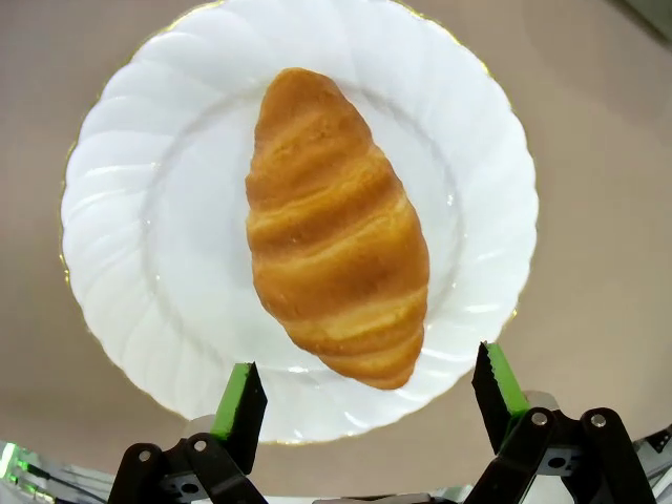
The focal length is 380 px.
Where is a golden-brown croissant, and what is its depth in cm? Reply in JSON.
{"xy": [334, 233], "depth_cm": 12.6}
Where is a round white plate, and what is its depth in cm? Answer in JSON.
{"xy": [135, 211], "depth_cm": 14.4}
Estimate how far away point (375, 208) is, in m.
0.129
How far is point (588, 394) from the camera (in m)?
0.270
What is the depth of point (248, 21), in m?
0.120
